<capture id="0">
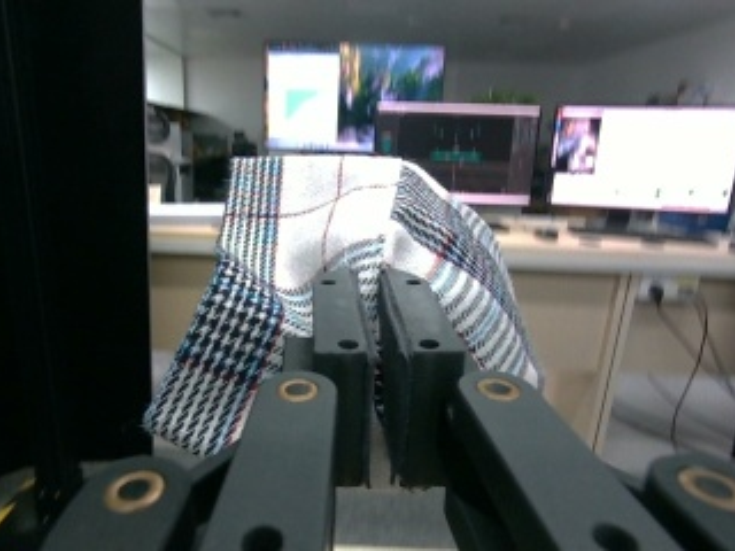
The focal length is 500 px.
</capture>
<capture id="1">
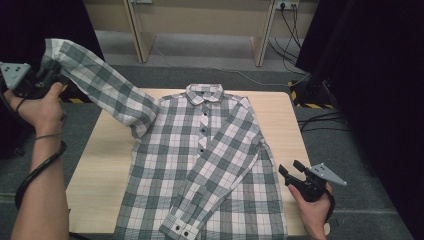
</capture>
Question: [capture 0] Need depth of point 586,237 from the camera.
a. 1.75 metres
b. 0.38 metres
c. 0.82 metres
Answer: a

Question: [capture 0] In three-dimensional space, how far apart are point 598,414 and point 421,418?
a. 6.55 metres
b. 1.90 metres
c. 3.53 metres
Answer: b

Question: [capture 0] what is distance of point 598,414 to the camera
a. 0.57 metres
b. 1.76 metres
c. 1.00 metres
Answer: b

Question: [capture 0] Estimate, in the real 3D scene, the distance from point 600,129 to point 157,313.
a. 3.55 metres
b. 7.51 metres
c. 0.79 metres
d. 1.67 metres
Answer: d

